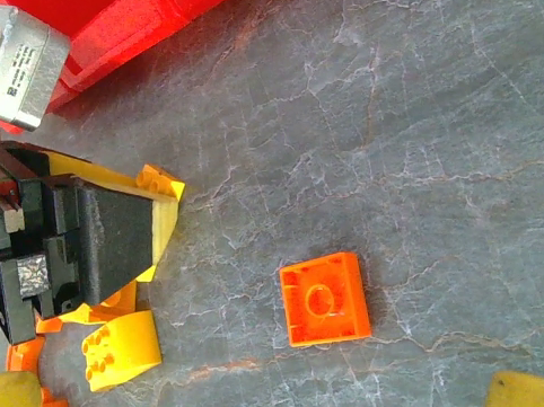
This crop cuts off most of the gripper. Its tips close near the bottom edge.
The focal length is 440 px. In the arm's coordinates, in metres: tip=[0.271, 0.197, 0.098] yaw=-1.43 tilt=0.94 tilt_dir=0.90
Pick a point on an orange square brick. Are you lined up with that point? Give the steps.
Orange square brick: pixel (323, 298)
Where the gripper would land if lowered straight down: (427, 357)
Error right in the picture ≈ -0.036 m
Error up in the picture ≈ 0.021 m
Picture right, in the arm's axes = (cos(yaw), sin(yaw)) = (cos(-1.43), sin(-1.43)) = (0.140, -0.990)
Picture up, in the arm's axes = (-sin(yaw), cos(yaw)) = (0.990, 0.140)
Move = error right × picture right + error up × picture up = -0.036 × (0.140, -0.990) + 0.021 × (0.990, 0.140) = (0.016, 0.039) m
Target = tip + move = (0.271, 0.197) + (0.016, 0.039) = (0.287, 0.236) m
Distance to move = √(0.016² + 0.039²) = 0.042 m
Lined up (within 0.02 m)? 0.042 ≥ 0.02, so no
